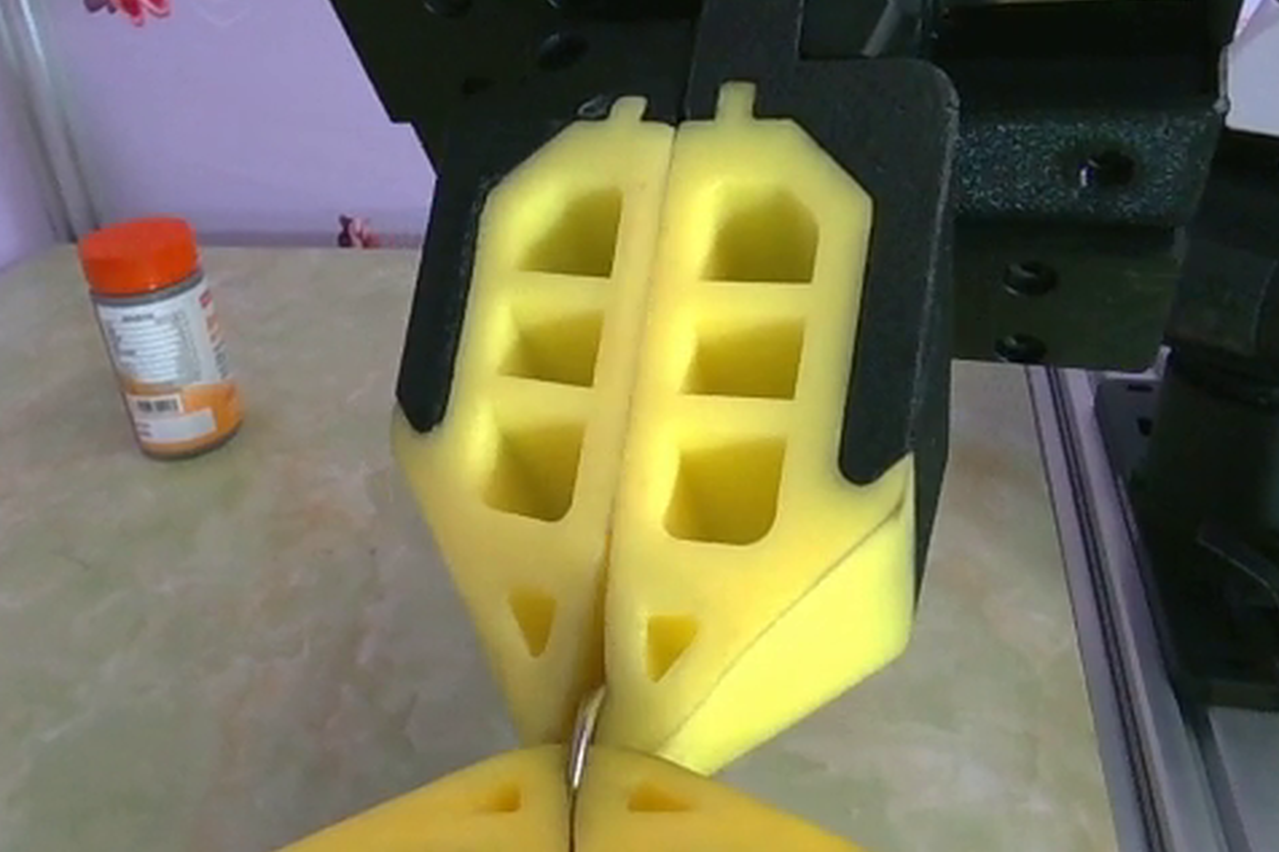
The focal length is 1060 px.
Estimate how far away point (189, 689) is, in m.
0.378
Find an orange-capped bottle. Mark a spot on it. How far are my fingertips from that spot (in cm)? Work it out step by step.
Where the fingertips would meet: pixel (574, 735), depth ≈ 9.5 cm
Orange-capped bottle: pixel (151, 296), depth ≈ 48.1 cm
Ahead = object depth - fingertip depth = 48.1 - 9.5 = 38.6 cm
Right of the fingertips ≈ -18.8 cm
Down from the fingertips ≈ -7.9 cm
Total distance = √(ahead² + right² + down²) = √(38.6² + (-18.8)² + (-7.9)²) = 43.7 cm
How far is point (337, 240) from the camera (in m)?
0.832
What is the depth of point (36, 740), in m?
0.362
